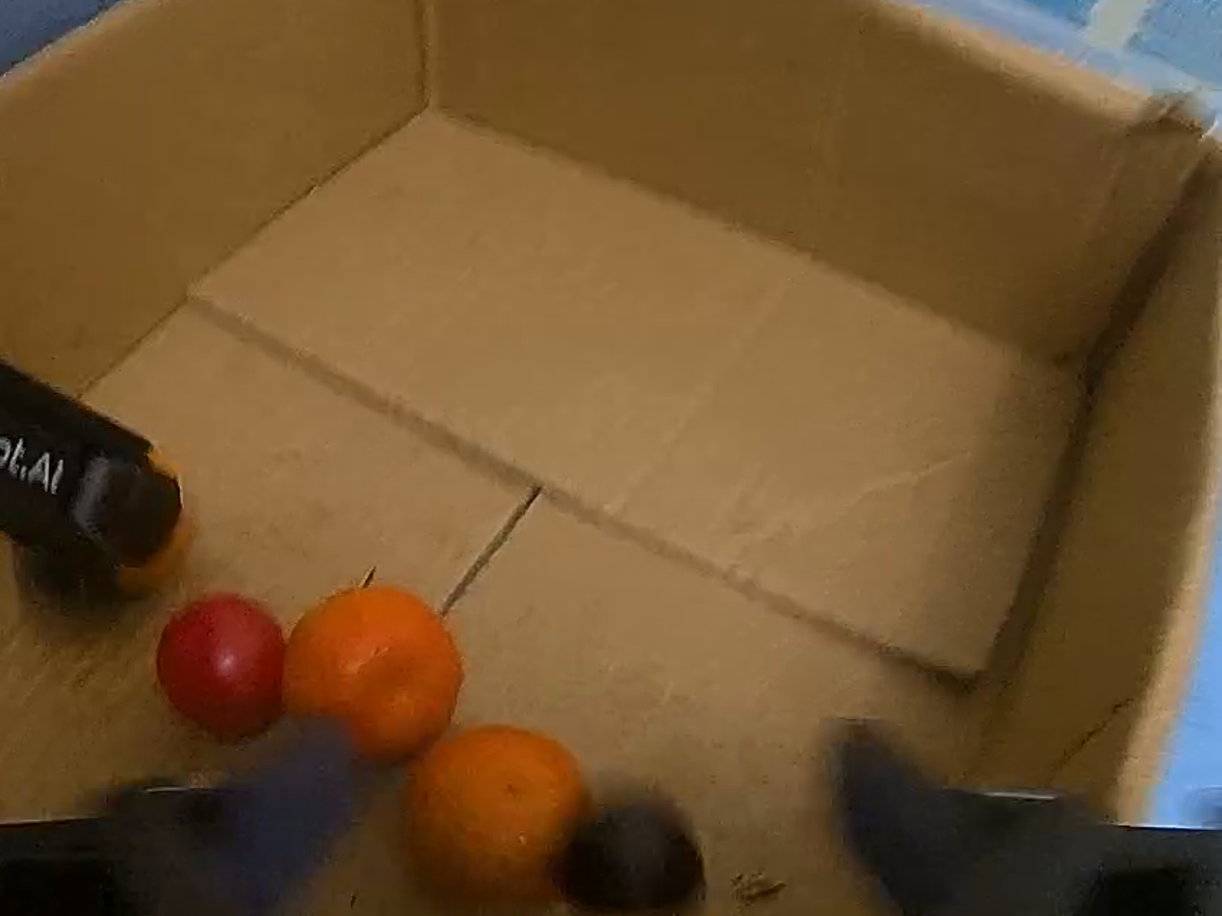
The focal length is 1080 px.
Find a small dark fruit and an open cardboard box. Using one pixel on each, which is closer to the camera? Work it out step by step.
Small dark fruit: pixel (630, 859), depth ≈ 19.1 cm
Open cardboard box: pixel (749, 25), depth ≈ 30.9 cm
Depths: 19.1 < 30.9
Closer: small dark fruit
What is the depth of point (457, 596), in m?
0.27
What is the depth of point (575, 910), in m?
0.22
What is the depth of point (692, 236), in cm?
36.0
